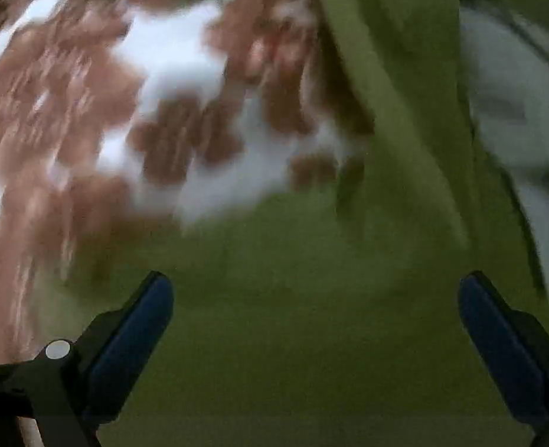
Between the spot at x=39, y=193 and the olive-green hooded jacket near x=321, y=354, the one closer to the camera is the olive-green hooded jacket near x=321, y=354.
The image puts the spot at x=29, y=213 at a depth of 218 mm.
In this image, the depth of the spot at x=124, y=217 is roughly 221 mm.
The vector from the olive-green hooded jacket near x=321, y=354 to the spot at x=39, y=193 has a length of 216 mm.
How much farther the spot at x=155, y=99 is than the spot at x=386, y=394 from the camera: 84 mm.
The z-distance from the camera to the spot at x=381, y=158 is 192 mm.
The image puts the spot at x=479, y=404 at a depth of 157 mm.
